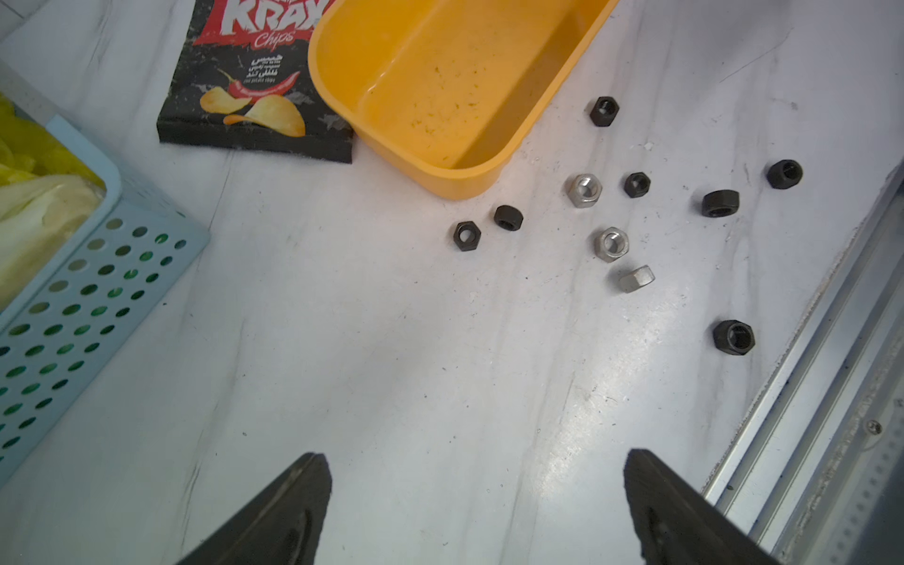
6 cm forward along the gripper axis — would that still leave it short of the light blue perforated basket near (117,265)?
yes
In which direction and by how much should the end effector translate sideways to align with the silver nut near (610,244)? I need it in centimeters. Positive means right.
12.3
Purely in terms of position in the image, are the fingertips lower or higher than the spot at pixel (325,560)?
higher
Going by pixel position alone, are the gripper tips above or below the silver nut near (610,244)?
below
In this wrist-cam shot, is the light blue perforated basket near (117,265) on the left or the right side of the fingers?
left
